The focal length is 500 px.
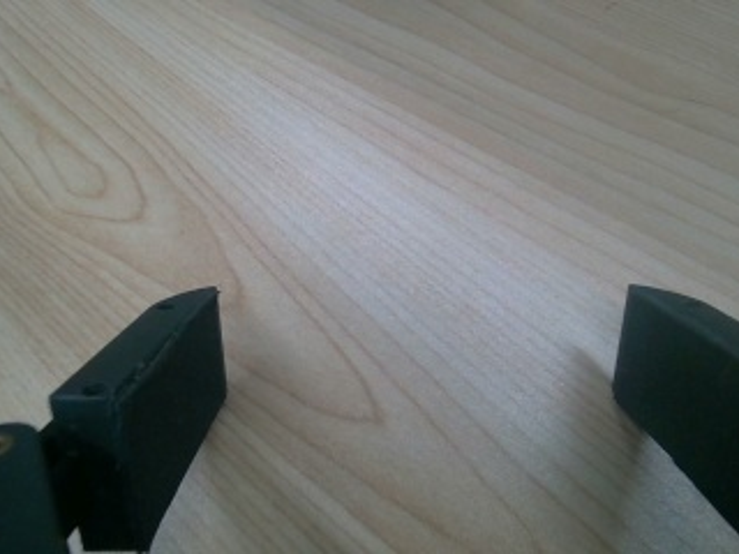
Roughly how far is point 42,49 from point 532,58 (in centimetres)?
15.3

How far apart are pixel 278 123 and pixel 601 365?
0.10m

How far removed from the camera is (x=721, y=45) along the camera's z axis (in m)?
0.15

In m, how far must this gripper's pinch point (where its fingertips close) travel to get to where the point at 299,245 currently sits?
0.03

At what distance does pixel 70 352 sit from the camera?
0.11 metres

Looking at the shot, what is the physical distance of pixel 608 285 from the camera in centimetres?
11.4

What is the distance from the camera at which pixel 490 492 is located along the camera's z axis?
9.3cm

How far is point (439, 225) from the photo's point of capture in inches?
4.82

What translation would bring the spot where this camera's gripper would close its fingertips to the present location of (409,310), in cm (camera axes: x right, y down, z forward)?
(0.0, 0.1, -0.1)

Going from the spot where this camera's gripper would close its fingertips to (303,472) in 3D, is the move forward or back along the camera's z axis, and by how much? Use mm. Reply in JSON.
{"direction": "back", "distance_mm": 17}

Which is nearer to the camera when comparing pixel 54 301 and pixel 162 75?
pixel 54 301

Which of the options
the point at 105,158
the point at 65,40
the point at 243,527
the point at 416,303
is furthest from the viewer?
the point at 65,40

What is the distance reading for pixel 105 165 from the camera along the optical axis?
0.438ft

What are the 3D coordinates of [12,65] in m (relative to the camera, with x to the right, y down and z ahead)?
(-0.110, -0.065, 0.154)

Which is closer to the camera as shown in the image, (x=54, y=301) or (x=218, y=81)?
(x=54, y=301)

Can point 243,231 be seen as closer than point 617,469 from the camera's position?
No

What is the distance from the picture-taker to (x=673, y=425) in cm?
7.4

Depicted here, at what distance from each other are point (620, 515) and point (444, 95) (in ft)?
0.37

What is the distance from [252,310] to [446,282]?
4.4 centimetres

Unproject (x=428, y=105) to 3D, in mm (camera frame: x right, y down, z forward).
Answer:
(17, -49, 143)

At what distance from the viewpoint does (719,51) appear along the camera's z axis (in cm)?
15.3

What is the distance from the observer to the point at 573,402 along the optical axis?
10.1 cm

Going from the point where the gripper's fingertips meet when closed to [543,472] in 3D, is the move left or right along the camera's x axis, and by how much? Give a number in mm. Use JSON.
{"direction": "right", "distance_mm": 24}

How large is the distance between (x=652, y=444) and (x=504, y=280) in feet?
0.14

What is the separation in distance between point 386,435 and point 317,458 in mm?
14

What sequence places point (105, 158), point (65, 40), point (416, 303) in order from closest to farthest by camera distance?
point (416, 303) → point (105, 158) → point (65, 40)

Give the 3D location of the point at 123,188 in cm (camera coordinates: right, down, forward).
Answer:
(-6.3, -2.3, 12.9)
